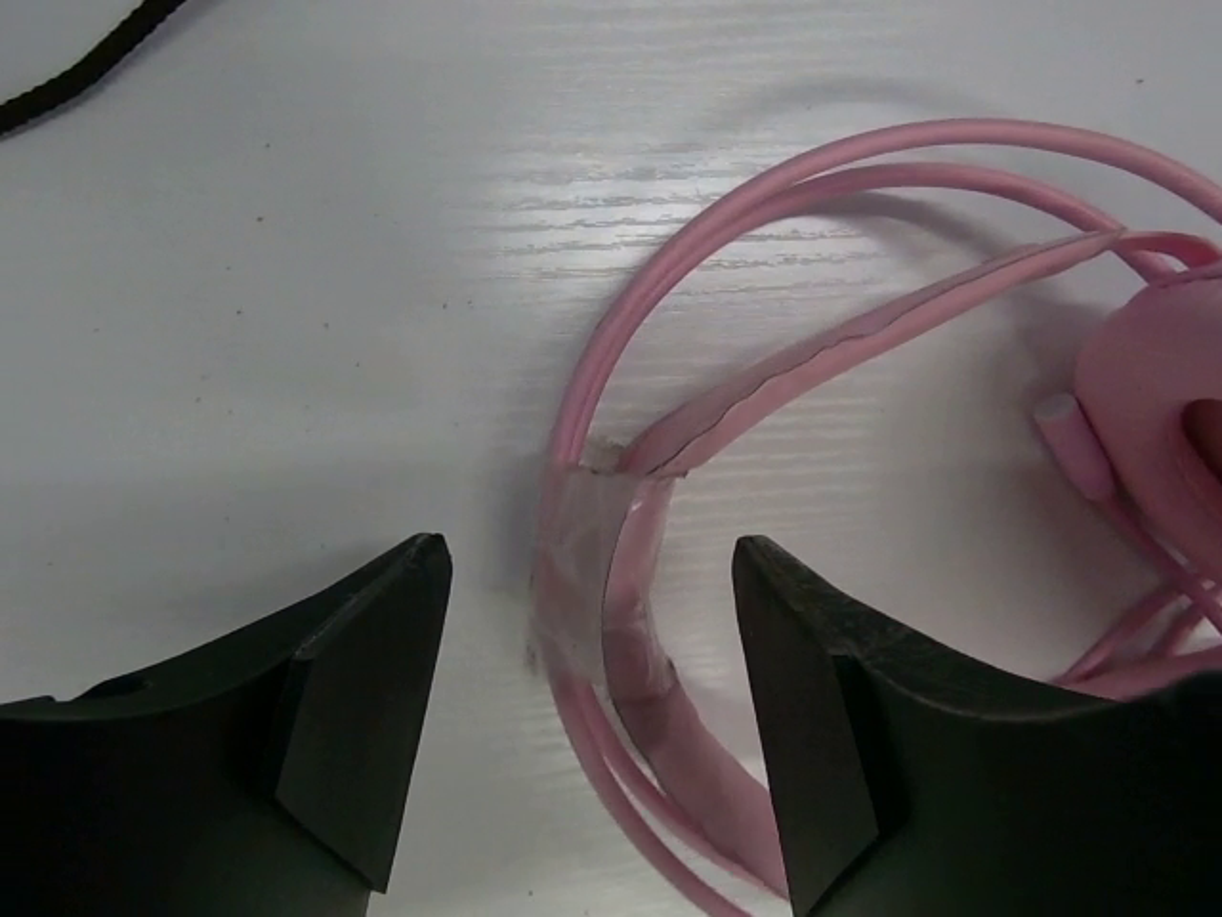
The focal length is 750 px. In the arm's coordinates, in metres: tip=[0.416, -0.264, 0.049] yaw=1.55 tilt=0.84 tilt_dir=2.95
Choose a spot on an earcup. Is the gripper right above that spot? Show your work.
Earcup: pixel (1148, 383)
Spot straight below the gripper: (587, 550)
Gap right in the picture ≈ 0.128 m
Gap up in the picture ≈ 0.033 m
Picture right, in the arm's axes = (cos(yaw), sin(yaw)) = (cos(1.55), sin(1.55)) = (0.021, 1.000)
Picture up, in the arm's axes = (-sin(yaw), cos(yaw)) = (-1.000, 0.021)
Move = gap right × picture right + gap up × picture up = 0.128 × (0.021, 1.000) + 0.033 × (-1.000, 0.021) = (-0.030, 0.129) m
Goal = tip + move = (0.416, -0.264) + (-0.030, 0.129) = (0.386, -0.135) m
Distance to move = √((-0.030)² + 0.129²) = 0.132 m
Lined up (within 0.02 m)? 0.132 ≥ 0.02, so no
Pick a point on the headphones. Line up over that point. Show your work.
Headphones: pixel (1135, 434)
Spot straight below the gripper: (587, 550)
Gap right in the picture ≈ 0.136 m
Gap up in the picture ≈ 0.021 m
Picture right, in the arm's axes = (cos(yaw), sin(yaw)) = (cos(1.55), sin(1.55)) = (0.021, 1.000)
Picture up, in the arm's axes = (-sin(yaw), cos(yaw)) = (-1.000, 0.021)
Move = gap right × picture right + gap up × picture up = 0.136 × (0.021, 1.000) + 0.021 × (-1.000, 0.021) = (-0.018, 0.136) m
Goal = tip + move = (0.416, -0.264) + (-0.018, 0.136) = (0.398, -0.128) m
Distance to move = √((-0.018)² + 0.136²) = 0.137 m
Lined up already (within 0.02 m)? 0.137 ≥ 0.02, so no
